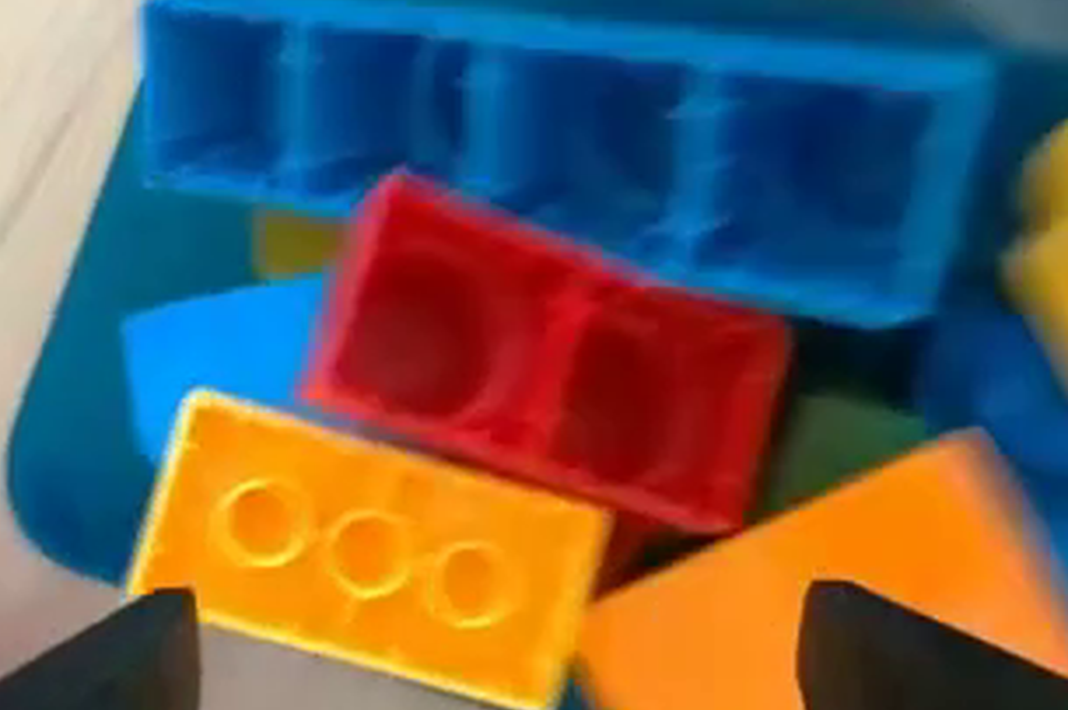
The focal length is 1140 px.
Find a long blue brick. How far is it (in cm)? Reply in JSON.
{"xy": [562, 131], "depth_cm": 17.3}
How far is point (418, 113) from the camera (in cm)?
18.4
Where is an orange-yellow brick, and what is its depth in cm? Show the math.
Pixel: (362, 554)
Edges: (156, 491), (582, 618)
Apparent size = √((582 − 156)² + (618 − 491)²) = 445 px
Real size ≈ 6.5 cm
Distance = focal length × real size ÷ apparent size = 1140 × 6.5 ÷ 445 = 16.7 cm
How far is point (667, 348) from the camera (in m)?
0.172
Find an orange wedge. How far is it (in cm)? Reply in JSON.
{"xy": [747, 638], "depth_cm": 15.7}
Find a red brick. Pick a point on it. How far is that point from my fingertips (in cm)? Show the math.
Where the fingertips would meet: at (493, 622), depth ≈ 11.0 cm
Red brick: at (551, 365), depth ≈ 16.2 cm
Ahead = object depth − fingertip depth = 16.2 − 11.0 = 5.2 cm
Right of the fingertips ≈ 1.3 cm
Down from the fingertips ≈ -2.7 cm
Straight-line distance = √(ahead² + right² + down²) = √(5.2² + 1.3² + (-2.7)²) = 6.0 cm
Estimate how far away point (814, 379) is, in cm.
19.0
